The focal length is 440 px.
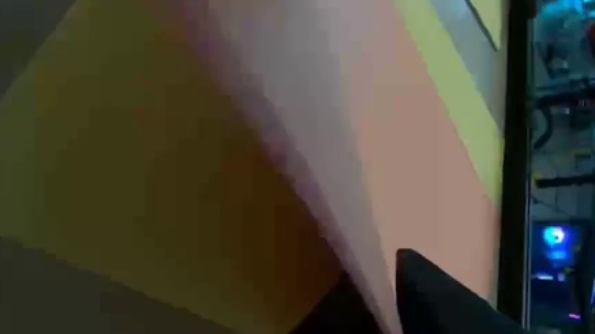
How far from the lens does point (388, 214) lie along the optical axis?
0.236 metres

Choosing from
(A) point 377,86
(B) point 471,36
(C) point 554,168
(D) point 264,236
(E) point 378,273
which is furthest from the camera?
(C) point 554,168

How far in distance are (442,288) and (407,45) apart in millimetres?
217

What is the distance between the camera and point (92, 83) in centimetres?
13.2

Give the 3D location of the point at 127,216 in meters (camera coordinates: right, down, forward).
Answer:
(-0.049, 0.015, 0.135)

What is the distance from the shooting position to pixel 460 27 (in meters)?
0.334

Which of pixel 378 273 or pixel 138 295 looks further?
pixel 138 295

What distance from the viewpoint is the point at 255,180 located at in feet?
0.559

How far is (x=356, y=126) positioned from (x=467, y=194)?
14.5 centimetres

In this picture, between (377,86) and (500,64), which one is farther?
(500,64)

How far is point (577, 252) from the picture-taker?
1.735 m

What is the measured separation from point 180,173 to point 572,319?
76.44 inches

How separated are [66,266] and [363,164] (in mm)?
141

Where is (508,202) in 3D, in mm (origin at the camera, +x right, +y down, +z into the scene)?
(185, 31, 374)

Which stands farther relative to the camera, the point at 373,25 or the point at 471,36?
the point at 471,36

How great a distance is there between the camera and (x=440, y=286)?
7.8 centimetres

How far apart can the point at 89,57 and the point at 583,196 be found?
2494mm

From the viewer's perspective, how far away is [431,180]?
0.278m

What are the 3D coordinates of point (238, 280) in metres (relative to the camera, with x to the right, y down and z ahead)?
(-0.021, 0.041, 0.161)

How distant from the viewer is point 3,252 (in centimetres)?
11.3

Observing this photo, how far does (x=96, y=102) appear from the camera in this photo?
13.2cm

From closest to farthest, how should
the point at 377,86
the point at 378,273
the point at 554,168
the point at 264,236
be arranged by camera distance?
the point at 378,273
the point at 264,236
the point at 377,86
the point at 554,168

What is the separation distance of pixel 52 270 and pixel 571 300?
6.526 feet
